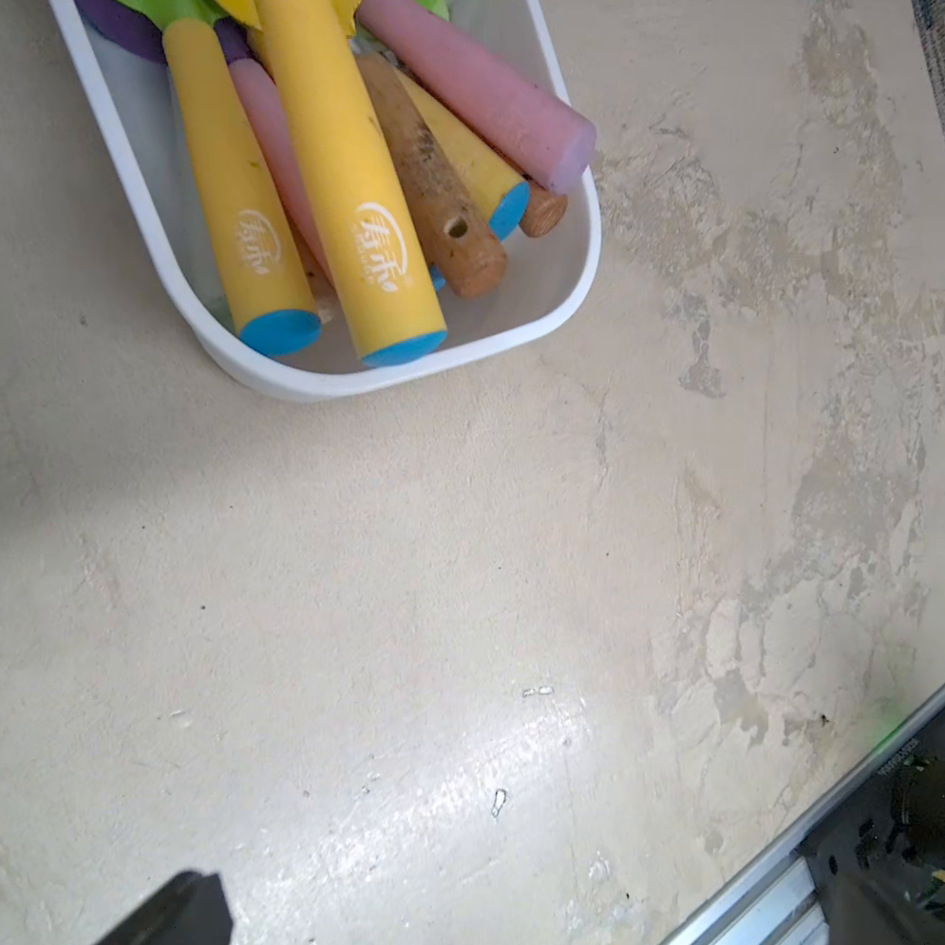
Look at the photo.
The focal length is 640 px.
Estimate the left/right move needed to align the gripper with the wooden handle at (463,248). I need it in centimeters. Close to 2.2 cm left.
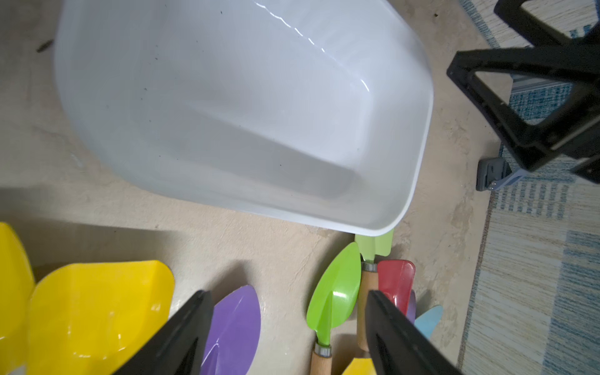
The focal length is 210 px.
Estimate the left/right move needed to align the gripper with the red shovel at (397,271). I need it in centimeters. Close to 14.3 cm right.
